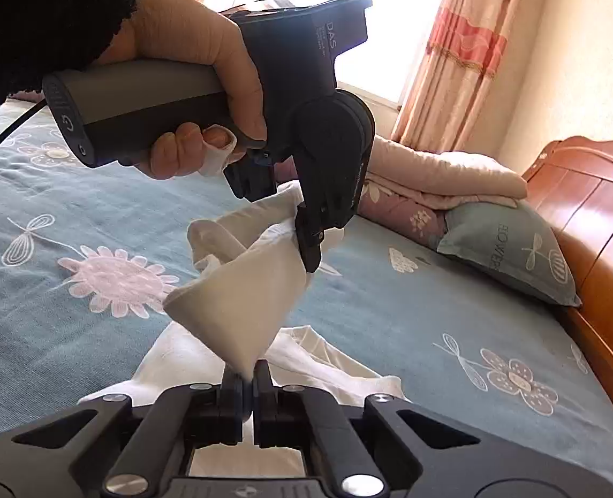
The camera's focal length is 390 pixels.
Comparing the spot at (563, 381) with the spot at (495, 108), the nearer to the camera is the spot at (563, 381).
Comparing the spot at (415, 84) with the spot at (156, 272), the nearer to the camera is the spot at (156, 272).
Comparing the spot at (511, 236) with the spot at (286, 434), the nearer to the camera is the spot at (286, 434).
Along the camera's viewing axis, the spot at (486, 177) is 1043mm out.
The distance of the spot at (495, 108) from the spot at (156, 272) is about 2631mm.
